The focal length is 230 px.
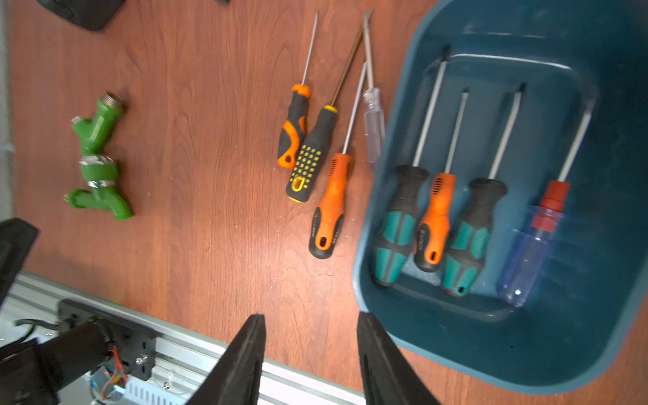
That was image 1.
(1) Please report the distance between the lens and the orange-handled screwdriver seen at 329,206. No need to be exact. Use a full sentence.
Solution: The orange-handled screwdriver seen at 329,206 lies at roughly 9 inches from the camera.
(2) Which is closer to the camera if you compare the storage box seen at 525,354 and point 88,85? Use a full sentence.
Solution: Of the two, the storage box seen at 525,354 and point 88,85, the one nearest the camera is the storage box seen at 525,354.
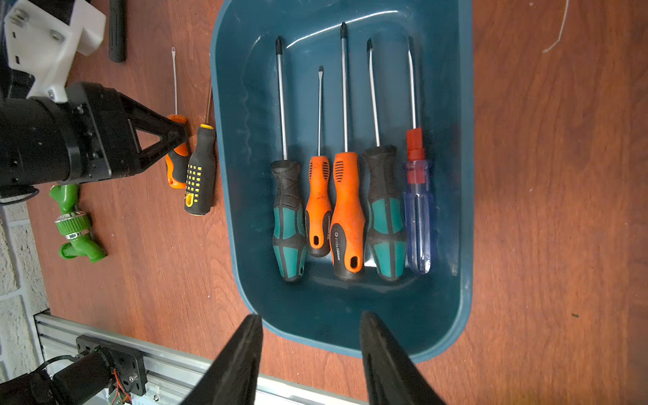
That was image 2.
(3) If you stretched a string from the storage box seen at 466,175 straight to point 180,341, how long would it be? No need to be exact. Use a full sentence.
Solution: The storage box seen at 466,175 and point 180,341 sit about 16 inches from each other.
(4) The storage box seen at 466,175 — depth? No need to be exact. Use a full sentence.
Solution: The picture puts the storage box seen at 466,175 at a depth of 4 inches.
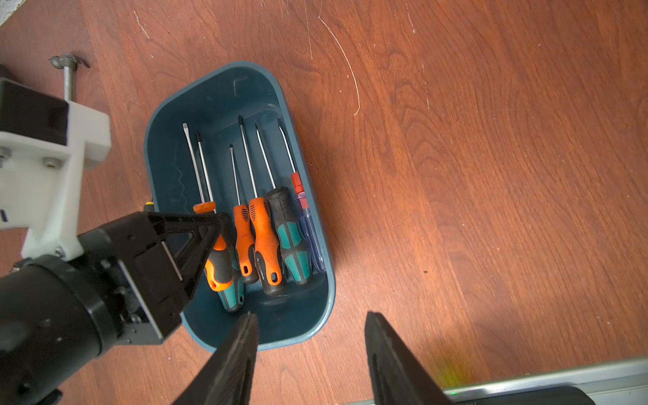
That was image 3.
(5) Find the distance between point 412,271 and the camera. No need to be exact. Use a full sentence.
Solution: Judging by eye, point 412,271 is 9 inches from the camera.
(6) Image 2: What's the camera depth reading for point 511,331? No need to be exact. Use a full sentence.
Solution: The estimated depth of point 511,331 from the camera is 7 inches.
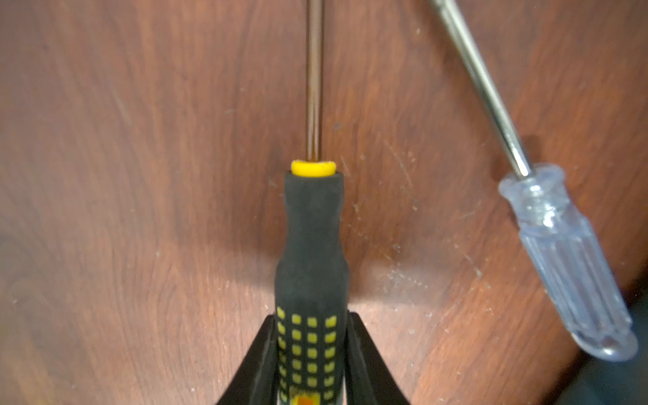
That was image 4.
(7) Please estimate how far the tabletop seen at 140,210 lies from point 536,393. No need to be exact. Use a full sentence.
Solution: The tabletop seen at 140,210 and point 536,393 sit about 8 inches from each other.
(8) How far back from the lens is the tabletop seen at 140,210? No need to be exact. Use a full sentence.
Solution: The depth at the tabletop seen at 140,210 is 4 inches.
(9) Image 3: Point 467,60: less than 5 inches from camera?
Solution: no
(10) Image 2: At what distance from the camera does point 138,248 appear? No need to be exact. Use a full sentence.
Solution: From the lens, point 138,248 is about 13 inches away.
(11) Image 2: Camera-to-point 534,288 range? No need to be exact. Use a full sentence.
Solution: In camera coordinates, point 534,288 has a depth of 6 inches.
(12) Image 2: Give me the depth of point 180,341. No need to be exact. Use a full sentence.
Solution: Judging by eye, point 180,341 is 13 inches from the camera.
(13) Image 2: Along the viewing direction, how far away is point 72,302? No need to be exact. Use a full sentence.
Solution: The camera sees point 72,302 at a depth of 17 inches.
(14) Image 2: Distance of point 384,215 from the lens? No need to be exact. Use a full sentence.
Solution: The distance from the camera to point 384,215 is 7 inches.
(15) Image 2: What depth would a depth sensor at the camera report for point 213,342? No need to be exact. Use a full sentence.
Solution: Point 213,342 sits 12 inches from the camera.
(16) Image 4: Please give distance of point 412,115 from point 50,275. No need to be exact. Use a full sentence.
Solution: A string stretched from point 412,115 to point 50,275 would measure 7 inches.
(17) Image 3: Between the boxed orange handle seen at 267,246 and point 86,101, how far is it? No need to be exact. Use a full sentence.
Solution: The direct distance between point 86,101 and the boxed orange handle seen at 267,246 works out to 15 inches.
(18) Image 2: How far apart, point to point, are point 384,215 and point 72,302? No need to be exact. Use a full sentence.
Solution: The estimated distance from point 72,302 to point 384,215 is 24 inches.
